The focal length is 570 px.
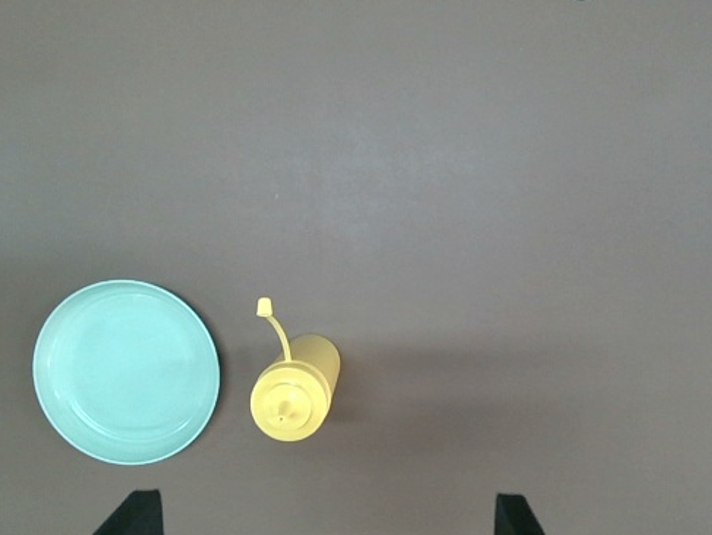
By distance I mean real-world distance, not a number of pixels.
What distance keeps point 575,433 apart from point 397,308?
0.237 metres

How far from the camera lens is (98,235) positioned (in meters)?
0.615

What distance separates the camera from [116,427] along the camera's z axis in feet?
2.007

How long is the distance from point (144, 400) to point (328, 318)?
219 mm

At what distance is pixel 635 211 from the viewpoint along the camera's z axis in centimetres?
59.1

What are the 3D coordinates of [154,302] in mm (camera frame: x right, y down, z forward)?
(-212, 38, 601)

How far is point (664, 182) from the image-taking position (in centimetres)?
58.8

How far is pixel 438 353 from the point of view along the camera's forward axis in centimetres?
60.4

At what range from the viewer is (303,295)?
23.94 inches

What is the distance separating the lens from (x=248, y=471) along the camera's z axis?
0.618 metres

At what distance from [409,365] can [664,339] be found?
0.275 metres

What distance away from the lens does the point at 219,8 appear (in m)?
0.601

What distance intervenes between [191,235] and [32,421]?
0.905 feet

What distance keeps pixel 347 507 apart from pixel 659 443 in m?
0.350

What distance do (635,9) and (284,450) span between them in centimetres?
59.1

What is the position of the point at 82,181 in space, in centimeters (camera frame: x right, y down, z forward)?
(-29.0, -9.1, 61.4)

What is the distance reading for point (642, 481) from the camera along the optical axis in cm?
60.0

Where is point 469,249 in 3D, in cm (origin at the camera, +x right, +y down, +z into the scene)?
(12.0, -1.8, 59.9)
